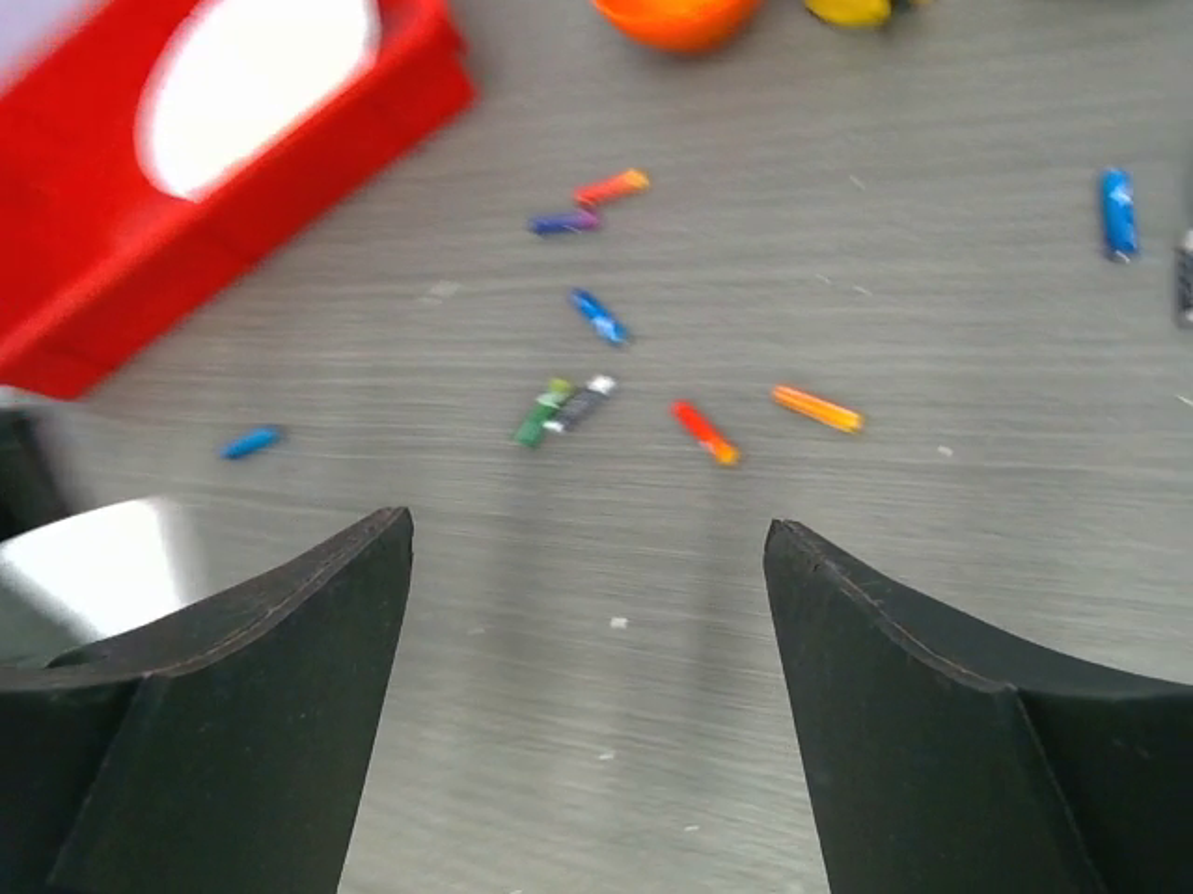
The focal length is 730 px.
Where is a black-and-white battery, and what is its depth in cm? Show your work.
Location: (582, 405)
Endpoints: (556, 430), (610, 376)
Size in the image = sqrt((610 - 556)**2 + (430 - 376)**2) = 76 px
Actual size ~ 4.1 cm
Distance from the camera = focal length * actual size / size in the image = 730 * 4.1 / 76 = 39.4 cm
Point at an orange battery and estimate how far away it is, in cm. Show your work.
Location: (793, 399)
Endpoints: (772, 391), (862, 427)
Size in the image = sqrt((862 - 772)**2 + (427 - 391)**2) = 97 px
Actual size ~ 4.6 cm
Distance from the camera = focal length * actual size / size in the image = 730 * 4.6 / 97 = 34.6 cm
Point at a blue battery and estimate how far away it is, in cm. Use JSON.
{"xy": [1121, 231], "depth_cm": 31.8}
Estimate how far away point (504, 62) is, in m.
0.500
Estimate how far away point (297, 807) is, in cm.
9.5
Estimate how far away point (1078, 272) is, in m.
0.328
